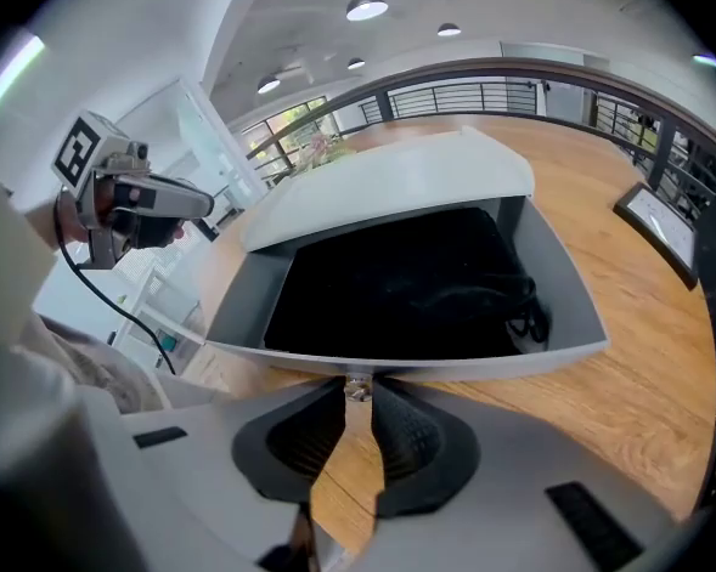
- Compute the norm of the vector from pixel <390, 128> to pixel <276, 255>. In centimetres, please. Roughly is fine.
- 76 cm.
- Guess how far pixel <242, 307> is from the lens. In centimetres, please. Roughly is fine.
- 15 cm.
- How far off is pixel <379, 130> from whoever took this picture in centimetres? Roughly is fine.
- 63 cm.
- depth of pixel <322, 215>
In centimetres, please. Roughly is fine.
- 14 cm.
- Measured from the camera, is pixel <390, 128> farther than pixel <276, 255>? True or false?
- True.
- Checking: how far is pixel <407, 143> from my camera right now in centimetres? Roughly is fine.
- 17 cm.
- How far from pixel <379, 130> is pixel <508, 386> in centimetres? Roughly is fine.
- 89 cm.
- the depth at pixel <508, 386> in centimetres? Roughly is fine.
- 9 cm.
